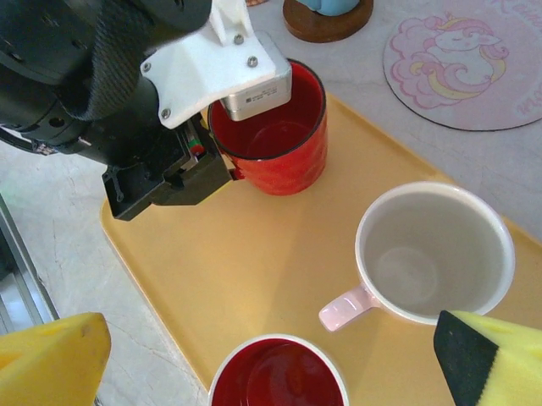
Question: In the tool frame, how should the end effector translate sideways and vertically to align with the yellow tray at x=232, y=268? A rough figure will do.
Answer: To center the yellow tray at x=232, y=268 on the tool axis, the gripper moves 3 centimeters left and 12 centimeters down.

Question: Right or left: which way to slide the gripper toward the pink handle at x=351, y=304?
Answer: Going by the photo, right.

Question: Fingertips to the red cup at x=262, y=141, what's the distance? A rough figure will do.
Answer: It's 25 centimeters.

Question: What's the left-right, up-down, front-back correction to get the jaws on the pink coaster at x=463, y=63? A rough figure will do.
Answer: That's 20 centimeters right, 5 centimeters up and 30 centimeters forward.

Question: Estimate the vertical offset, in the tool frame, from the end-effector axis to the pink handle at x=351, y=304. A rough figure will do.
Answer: The up/down move of the end effector in its own frame that lines it up with the pink handle at x=351, y=304 is 7 centimeters down.

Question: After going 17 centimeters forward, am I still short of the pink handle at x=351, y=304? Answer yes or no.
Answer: no

